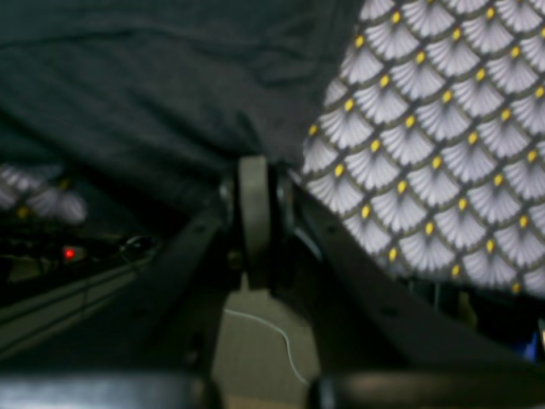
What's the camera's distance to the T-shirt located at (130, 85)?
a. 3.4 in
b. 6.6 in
b. 6.6 in
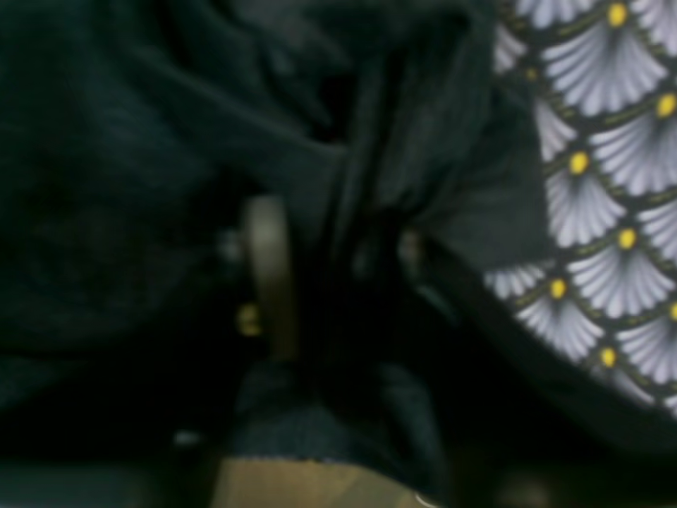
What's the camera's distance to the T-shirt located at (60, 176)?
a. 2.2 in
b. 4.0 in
b. 4.0 in
